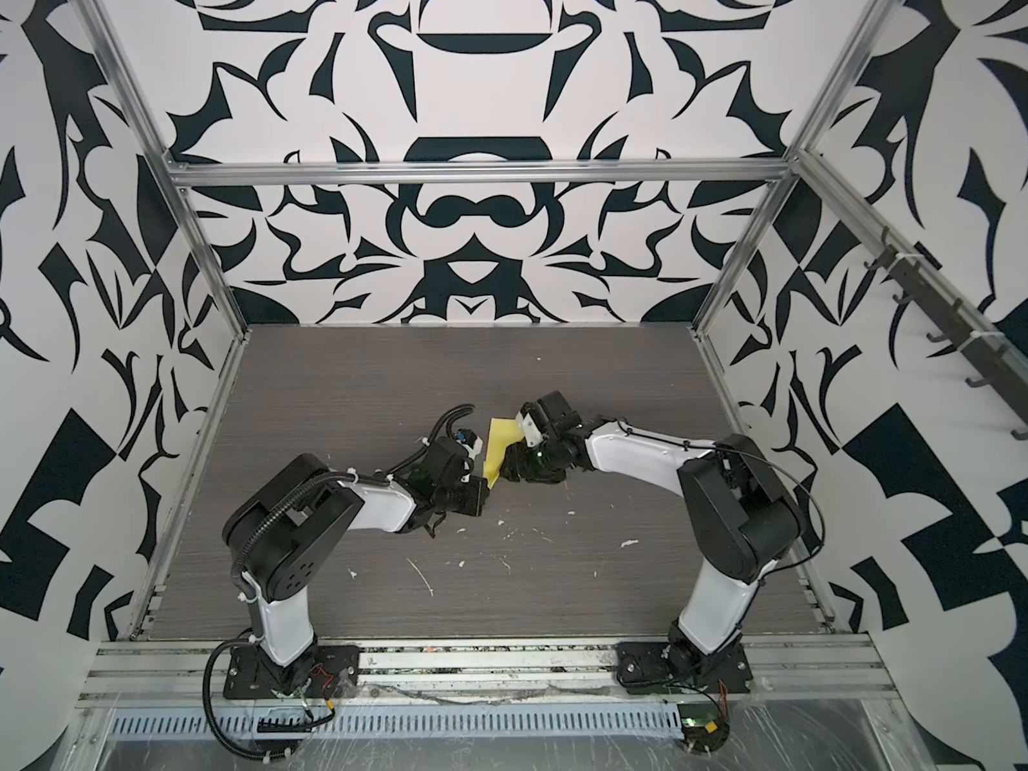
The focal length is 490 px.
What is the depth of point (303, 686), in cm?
73.0
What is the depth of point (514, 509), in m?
0.933
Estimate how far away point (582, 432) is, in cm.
71.9
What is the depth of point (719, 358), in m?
1.238
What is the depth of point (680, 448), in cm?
56.8
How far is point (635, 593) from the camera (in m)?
0.843
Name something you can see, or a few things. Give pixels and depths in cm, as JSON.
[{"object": "aluminium front rail frame", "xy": [808, 670], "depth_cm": 76.9}, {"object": "white slotted cable duct", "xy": [347, 721], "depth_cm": 71.7}]
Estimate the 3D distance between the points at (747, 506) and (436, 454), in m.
0.414
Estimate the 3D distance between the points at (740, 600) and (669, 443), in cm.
19.3
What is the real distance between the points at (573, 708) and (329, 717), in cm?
35.9
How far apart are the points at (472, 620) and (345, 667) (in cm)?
21.0
